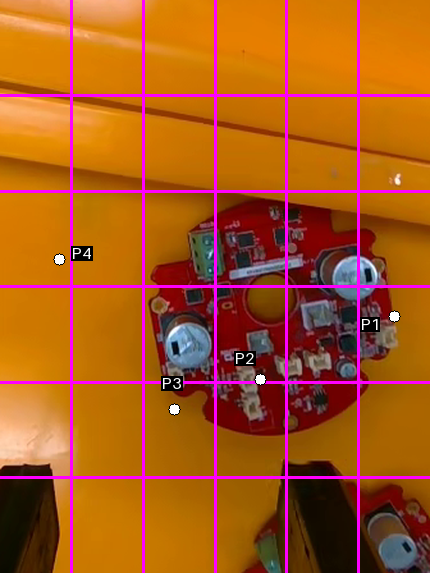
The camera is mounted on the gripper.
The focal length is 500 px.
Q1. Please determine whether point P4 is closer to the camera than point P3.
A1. yep

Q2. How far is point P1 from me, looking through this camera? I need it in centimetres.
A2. Estimated at 21.2 cm.

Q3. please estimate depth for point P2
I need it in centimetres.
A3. Depth: 20.0 cm.

